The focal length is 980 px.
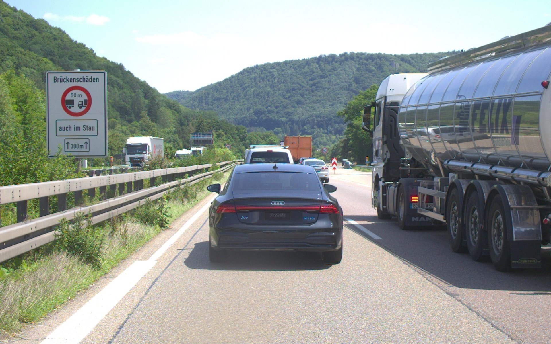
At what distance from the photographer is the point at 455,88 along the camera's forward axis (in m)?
17.6

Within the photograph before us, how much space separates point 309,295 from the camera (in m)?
11.0

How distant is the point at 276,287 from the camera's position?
11.5 meters

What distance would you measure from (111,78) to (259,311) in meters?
14.1

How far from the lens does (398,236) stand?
19175 mm

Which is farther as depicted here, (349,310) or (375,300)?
(375,300)

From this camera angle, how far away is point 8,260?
9.79m

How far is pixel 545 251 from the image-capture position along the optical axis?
1202cm

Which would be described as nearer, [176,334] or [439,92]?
[176,334]

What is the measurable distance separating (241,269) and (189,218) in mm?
10798

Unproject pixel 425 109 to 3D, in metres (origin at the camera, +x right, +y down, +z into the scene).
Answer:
(3.06, -1.18, 19.81)

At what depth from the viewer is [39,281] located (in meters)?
9.87

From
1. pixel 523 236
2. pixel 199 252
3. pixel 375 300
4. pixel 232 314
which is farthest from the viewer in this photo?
pixel 199 252

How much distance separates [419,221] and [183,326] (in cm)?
1166

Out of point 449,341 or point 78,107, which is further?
point 78,107

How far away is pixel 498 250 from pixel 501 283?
142 cm

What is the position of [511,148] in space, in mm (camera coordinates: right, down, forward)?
(3293, -273, 13609)

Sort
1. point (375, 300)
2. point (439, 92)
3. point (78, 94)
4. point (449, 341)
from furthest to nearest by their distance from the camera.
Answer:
point (78, 94), point (439, 92), point (375, 300), point (449, 341)

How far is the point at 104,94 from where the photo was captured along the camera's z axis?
22841 millimetres

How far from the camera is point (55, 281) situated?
10094 millimetres

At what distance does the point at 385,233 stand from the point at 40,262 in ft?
30.8

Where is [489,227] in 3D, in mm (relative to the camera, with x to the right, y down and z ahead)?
(3081, 839, 14021)

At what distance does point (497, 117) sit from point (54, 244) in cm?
638
